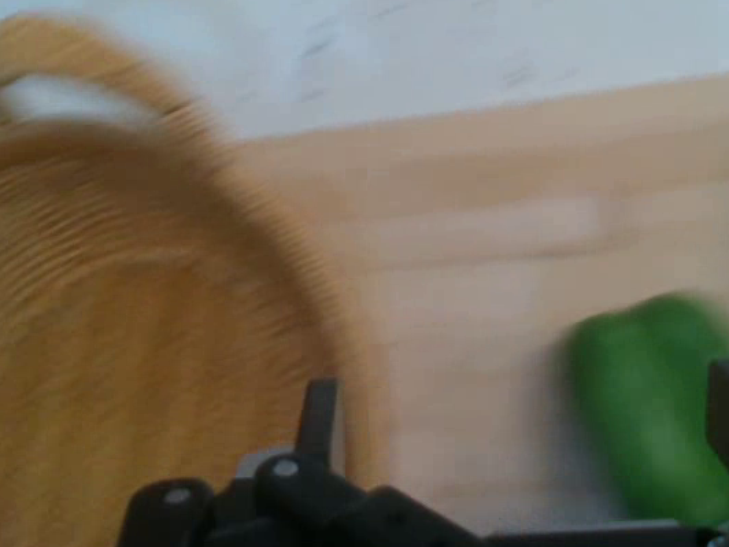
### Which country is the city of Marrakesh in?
Marrakesh is in Morocco.

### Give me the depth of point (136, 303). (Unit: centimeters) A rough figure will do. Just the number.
38

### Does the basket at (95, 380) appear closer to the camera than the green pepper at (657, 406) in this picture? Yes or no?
no

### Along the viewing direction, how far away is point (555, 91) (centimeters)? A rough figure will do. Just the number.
35

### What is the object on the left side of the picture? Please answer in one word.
Basket

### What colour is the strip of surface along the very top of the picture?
Pale whitish grey

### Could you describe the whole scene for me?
A round, tan woven basket with a looped handle sits on the left of a light wooden surface, with a green pepper on the right. Black gripper parts reach in along the bottom and right edges, and a pale surface shows across the top. The picture is somewhat blurry.

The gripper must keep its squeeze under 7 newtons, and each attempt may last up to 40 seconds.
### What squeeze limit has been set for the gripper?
The gripper's squeeze must stay under 7 newtons.

